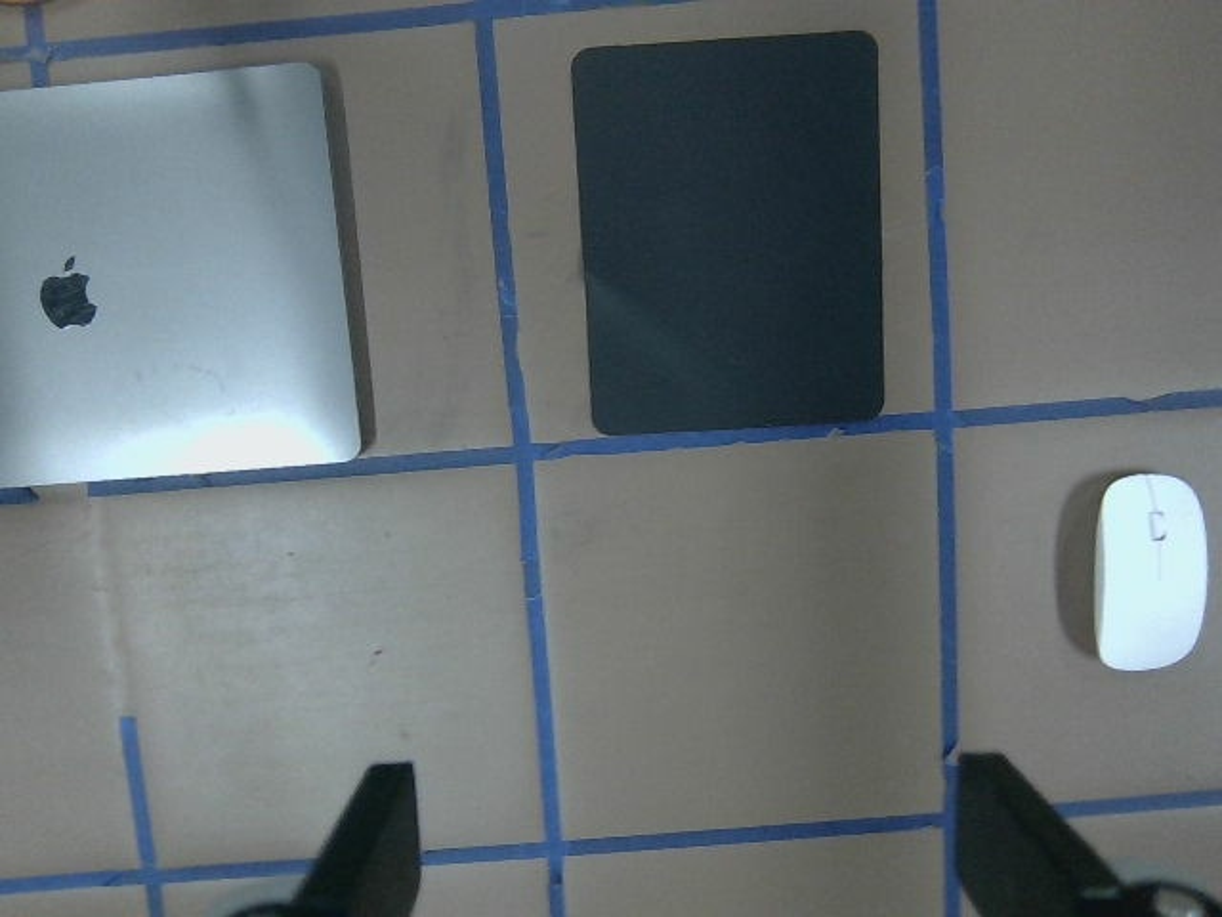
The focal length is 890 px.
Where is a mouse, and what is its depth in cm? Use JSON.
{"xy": [1152, 553], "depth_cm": 50.4}
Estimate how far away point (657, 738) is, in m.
0.530
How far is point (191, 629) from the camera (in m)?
0.521
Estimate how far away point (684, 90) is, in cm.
47.9
